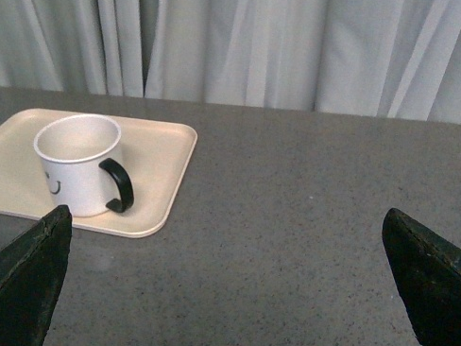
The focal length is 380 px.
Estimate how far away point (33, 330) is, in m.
0.081
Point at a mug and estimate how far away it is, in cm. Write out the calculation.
Location: (77, 147)
Edges: (72, 115), (92, 215)
Size in pixels = sqrt((92 - 72)^2 + (215 - 115)^2) = 102 px
Actual size ≈ 11.9 cm
Depth = focal length * actual size / size in pixels = 380 * 11.9 / 102 = 44.3 cm
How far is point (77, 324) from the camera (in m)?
0.321
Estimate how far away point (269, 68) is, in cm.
60.5
